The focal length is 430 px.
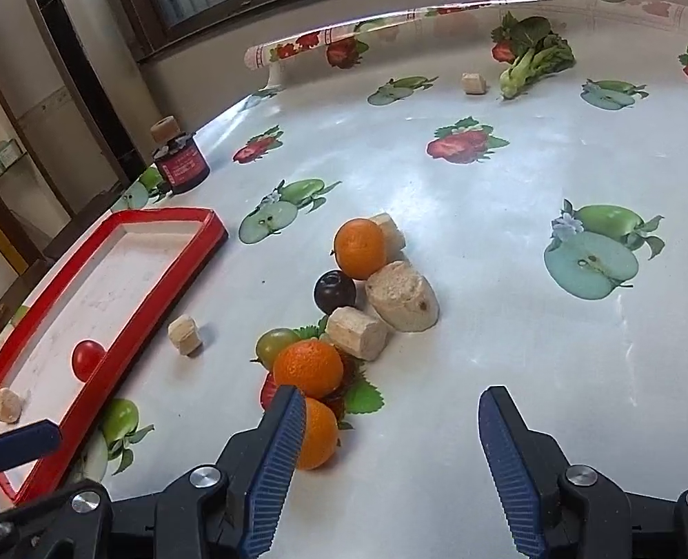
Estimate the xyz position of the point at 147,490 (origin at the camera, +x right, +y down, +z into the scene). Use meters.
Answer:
(-0.122, 0.126, 0.215)

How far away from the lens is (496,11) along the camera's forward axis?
463 mm

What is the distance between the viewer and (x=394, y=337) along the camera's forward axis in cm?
23.9

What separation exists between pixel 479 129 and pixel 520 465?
1.179ft

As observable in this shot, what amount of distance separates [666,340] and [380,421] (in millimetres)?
158

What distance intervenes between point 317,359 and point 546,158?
249 millimetres

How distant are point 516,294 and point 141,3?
231.8 cm

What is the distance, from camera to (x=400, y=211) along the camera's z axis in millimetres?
319

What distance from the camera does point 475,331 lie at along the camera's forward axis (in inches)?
8.77

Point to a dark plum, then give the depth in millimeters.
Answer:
(335, 289), 249 millimeters

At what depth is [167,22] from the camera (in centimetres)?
181.2

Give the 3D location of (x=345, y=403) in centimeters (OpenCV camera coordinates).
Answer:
(0.0, 6.6, 21.9)

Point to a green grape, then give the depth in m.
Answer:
[276, 343], 0.235 m

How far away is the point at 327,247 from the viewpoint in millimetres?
317

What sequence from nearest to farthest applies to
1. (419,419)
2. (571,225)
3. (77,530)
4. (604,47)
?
(77,530), (419,419), (571,225), (604,47)

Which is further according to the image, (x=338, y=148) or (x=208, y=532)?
(x=338, y=148)

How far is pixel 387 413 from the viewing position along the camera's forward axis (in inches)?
8.13

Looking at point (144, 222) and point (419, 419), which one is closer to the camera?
point (419, 419)

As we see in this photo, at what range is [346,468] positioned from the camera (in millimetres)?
192
